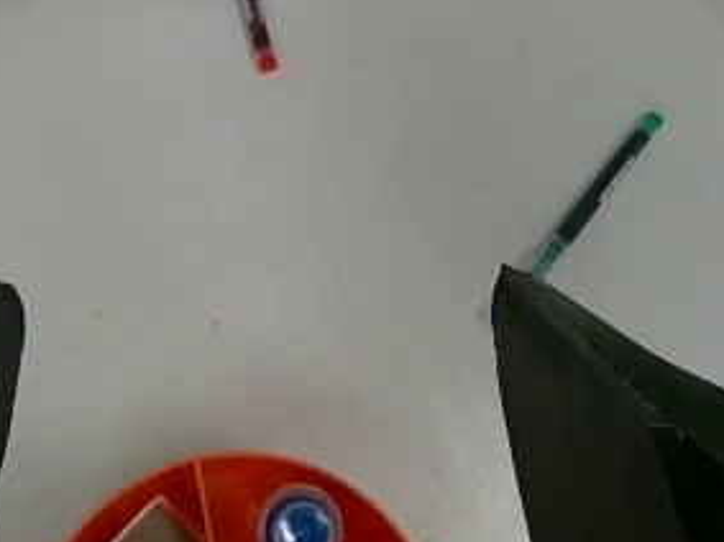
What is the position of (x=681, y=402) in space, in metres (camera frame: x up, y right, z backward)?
(-0.012, 0.029, -0.097)

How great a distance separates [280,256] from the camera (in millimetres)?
489

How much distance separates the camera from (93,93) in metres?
0.502

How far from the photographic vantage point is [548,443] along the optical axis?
4.89 inches

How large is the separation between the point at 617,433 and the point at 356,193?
0.407m

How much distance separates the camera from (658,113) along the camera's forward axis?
0.523m

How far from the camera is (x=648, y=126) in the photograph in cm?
51.7

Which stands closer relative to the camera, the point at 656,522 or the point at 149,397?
the point at 656,522

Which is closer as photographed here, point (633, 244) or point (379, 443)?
point (379, 443)

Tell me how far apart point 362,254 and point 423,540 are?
13.3cm

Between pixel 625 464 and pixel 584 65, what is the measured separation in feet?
1.506

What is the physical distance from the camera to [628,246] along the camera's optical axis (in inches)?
19.87

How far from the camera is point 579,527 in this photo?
112mm

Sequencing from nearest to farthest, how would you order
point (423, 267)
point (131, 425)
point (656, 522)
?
point (656, 522)
point (131, 425)
point (423, 267)

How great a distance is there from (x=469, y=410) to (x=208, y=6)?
24.4 cm

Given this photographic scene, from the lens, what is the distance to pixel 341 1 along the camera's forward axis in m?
0.526

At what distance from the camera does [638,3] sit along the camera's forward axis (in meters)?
0.540

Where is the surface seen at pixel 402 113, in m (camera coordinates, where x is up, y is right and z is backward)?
(0.080, 0.020, -0.513)

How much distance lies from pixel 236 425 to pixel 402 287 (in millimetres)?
101

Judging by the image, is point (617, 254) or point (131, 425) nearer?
point (131, 425)

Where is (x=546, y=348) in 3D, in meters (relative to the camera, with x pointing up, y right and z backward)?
(-0.009, 0.022, -0.124)

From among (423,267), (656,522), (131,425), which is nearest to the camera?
(656,522)
